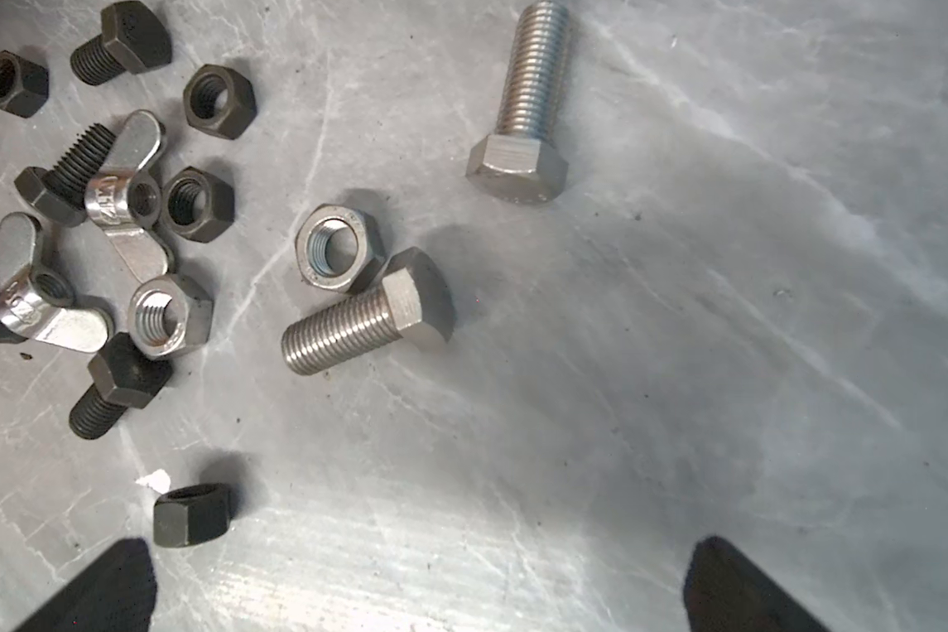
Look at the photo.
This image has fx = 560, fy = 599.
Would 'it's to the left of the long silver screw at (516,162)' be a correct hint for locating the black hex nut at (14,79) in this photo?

Yes

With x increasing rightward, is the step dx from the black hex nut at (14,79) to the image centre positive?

Yes

